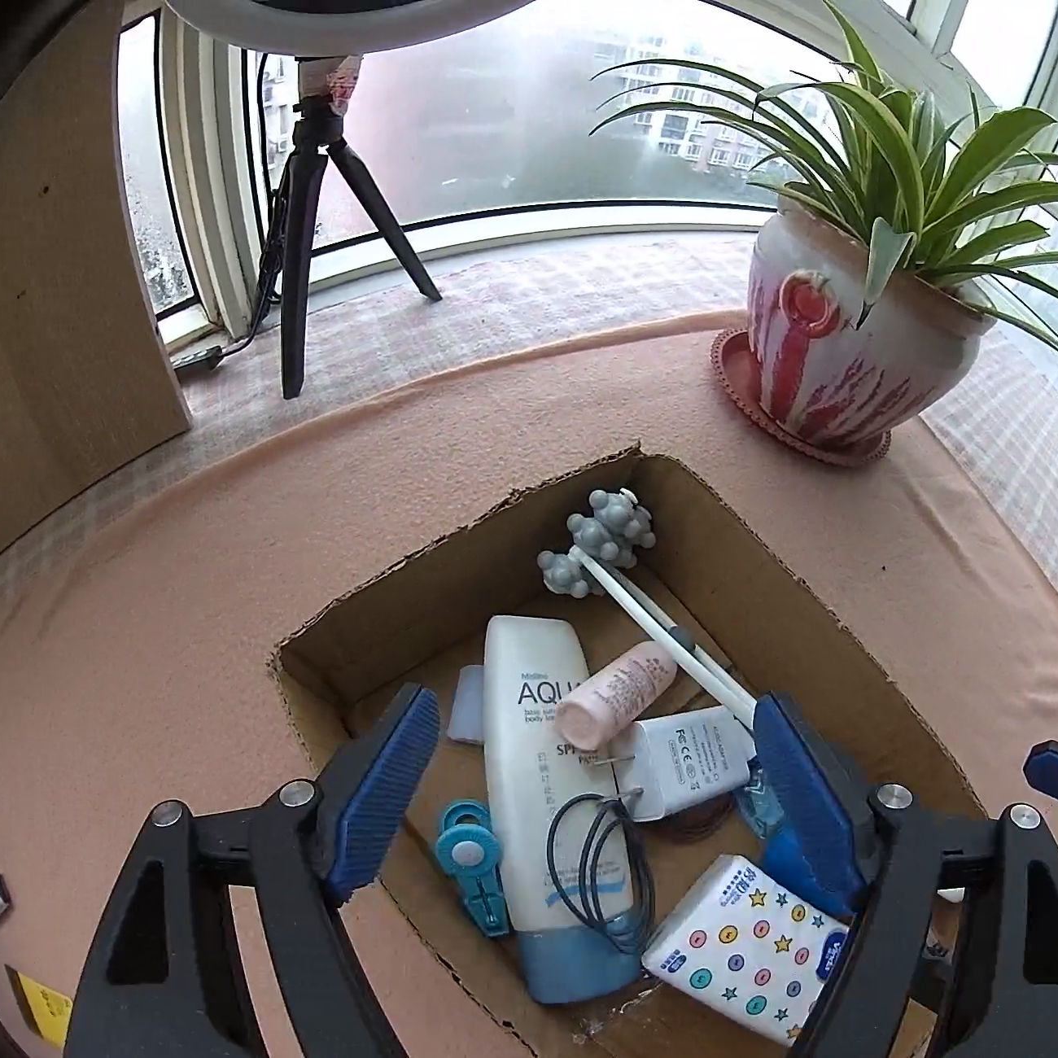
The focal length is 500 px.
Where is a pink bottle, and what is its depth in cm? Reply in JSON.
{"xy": [623, 688], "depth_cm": 17.0}
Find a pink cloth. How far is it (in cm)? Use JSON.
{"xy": [198, 574], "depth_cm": 20.6}
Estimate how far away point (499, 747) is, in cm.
16.4
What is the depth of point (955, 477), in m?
0.354
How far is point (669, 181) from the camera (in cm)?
49.3
